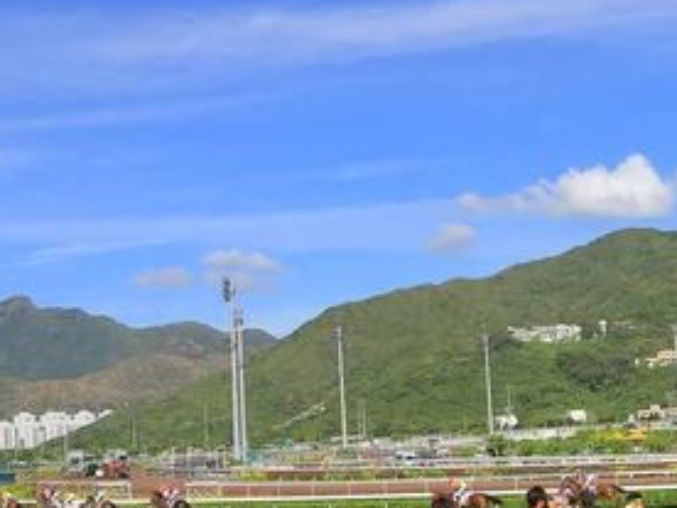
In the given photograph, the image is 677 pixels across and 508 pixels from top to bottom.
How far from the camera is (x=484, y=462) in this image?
160ft

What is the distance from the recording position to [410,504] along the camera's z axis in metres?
33.9

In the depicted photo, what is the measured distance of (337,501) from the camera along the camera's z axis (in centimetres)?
3531

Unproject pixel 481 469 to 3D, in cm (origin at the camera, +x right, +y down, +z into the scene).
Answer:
(597, 901, 4783)

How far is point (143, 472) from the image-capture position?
6197cm

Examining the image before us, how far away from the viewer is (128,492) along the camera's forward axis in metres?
47.3

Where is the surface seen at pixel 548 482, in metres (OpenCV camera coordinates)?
(7.11, 7.75, 38.73)

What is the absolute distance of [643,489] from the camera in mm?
32486

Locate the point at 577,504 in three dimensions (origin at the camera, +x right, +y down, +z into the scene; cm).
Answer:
(265, 278, 1263)

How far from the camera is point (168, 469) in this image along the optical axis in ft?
201

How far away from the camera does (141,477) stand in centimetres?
5503

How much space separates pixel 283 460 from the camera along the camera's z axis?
7530 centimetres
